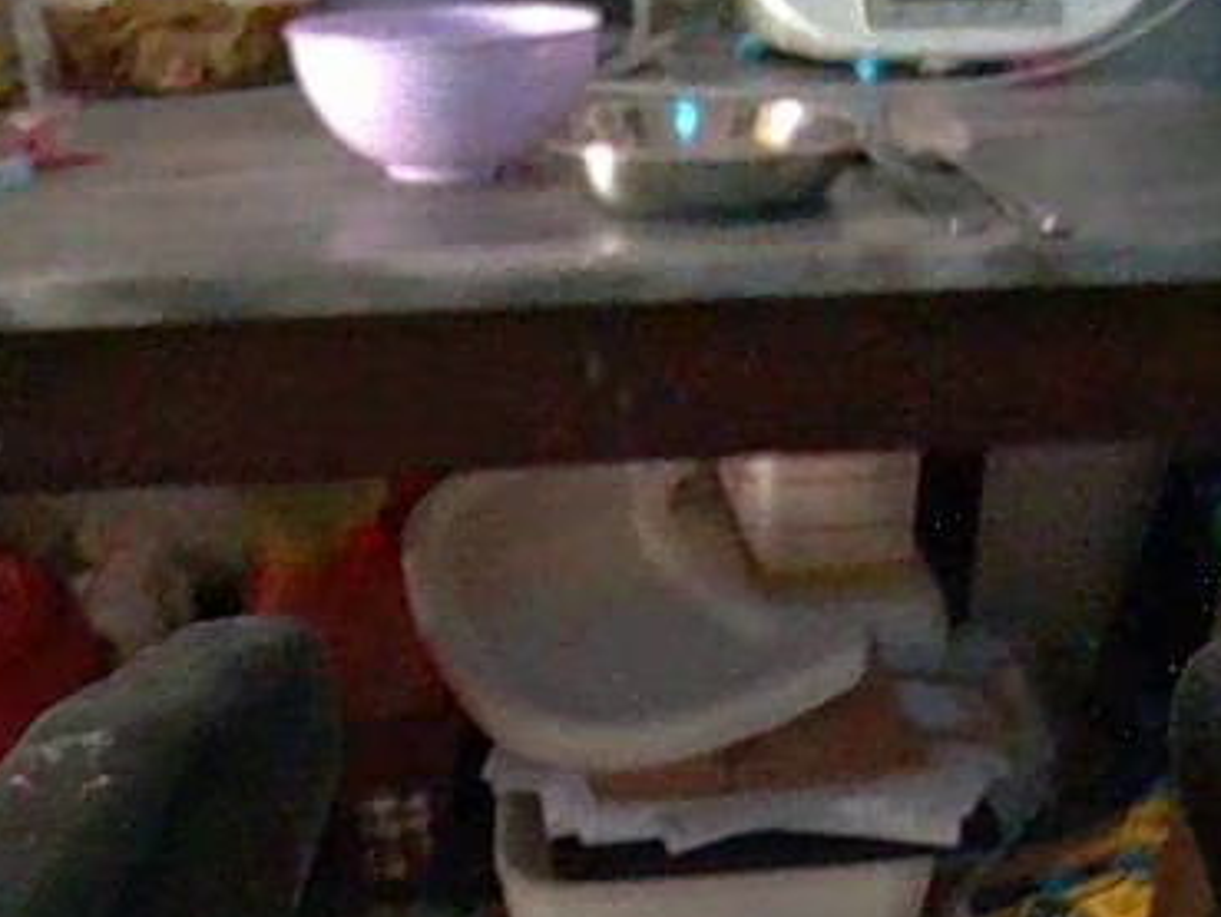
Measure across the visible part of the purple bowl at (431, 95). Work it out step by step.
Physical span ≈ 11.3 cm
Edges: (314, 103), (584, 85)
Apparent span = √((584 - 314)² + (103 - 85)²) = 271 px
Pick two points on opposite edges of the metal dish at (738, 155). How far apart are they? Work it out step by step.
Physical span ≈ 11.4 cm
Edges: (567, 155), (861, 155)
Apparent span = 861 - 567 = 294 px
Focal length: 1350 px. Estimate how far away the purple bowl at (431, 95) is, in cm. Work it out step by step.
Distance from the camera = focal length · physical span / apparent span = 1350 · 11.3 / 271 = 56.3 cm
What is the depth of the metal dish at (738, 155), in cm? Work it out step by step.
Distance from the camera = focal length · physical span / apparent span = 1350 · 11.4 / 294 = 52.3 cm
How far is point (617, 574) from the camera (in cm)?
110.1
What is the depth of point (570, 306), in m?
0.517
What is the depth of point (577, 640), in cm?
102.5
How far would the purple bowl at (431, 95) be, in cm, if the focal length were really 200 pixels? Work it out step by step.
Distance from the camera = focal length · physical span / apparent span = 200 · 11.3 / 271 = 8.3 cm
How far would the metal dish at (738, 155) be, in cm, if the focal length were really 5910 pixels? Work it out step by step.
Distance from the camera = focal length · physical span / apparent span = 5910 · 11.4 / 294 = 229.2 cm
